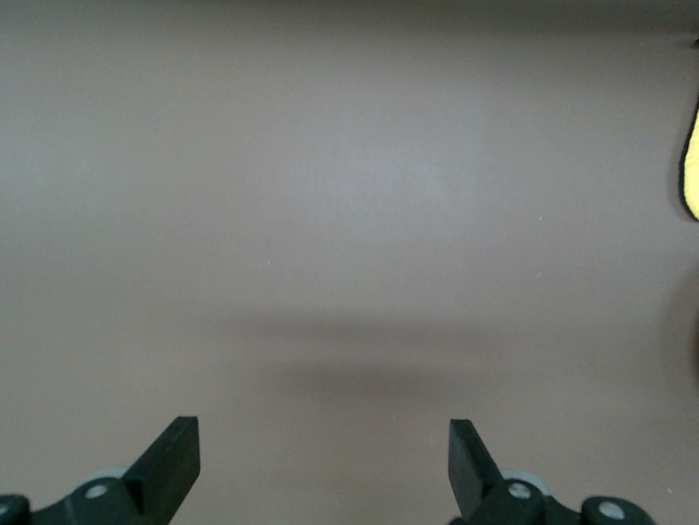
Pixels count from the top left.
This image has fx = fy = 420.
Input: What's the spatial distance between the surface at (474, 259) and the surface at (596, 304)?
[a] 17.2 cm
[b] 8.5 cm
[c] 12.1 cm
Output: [a] 17.2 cm
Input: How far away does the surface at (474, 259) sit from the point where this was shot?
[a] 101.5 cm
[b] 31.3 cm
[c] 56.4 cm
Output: [c] 56.4 cm
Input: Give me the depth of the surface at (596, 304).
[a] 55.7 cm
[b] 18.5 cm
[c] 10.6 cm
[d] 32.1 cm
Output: [a] 55.7 cm
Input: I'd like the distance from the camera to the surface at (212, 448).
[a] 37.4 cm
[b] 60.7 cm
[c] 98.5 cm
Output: [b] 60.7 cm
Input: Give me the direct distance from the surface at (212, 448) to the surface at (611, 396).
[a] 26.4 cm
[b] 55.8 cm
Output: [b] 55.8 cm
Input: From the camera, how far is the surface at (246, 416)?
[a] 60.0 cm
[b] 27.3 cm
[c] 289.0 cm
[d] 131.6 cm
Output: [a] 60.0 cm
